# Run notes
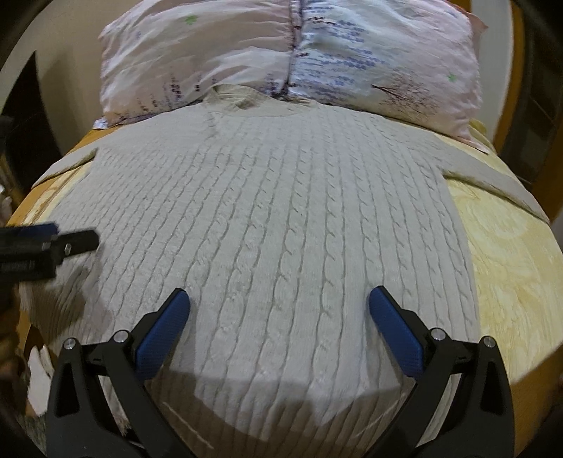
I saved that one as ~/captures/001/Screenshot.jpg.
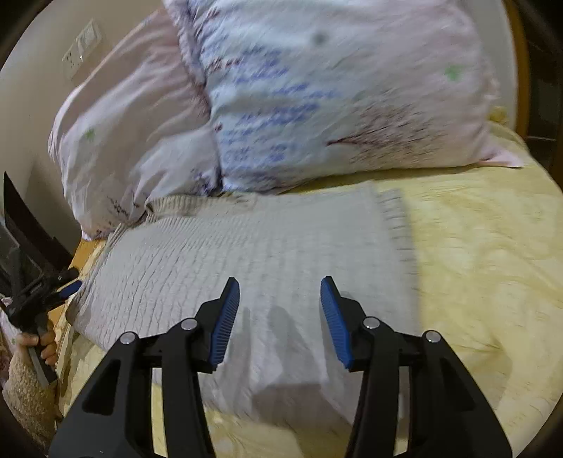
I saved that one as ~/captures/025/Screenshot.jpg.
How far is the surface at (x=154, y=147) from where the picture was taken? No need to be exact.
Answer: 0.28 m.
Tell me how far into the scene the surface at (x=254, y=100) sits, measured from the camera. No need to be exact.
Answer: 0.21 m.
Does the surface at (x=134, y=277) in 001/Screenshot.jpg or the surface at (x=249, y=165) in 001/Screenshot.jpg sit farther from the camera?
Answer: The surface at (x=249, y=165) in 001/Screenshot.jpg.
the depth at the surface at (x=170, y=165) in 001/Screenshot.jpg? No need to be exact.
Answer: 0.21 m.
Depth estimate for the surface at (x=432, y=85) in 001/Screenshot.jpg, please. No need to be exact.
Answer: 0.26 m.
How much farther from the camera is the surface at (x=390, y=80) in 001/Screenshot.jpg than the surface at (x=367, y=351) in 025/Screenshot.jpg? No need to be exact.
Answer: 0.21 m.
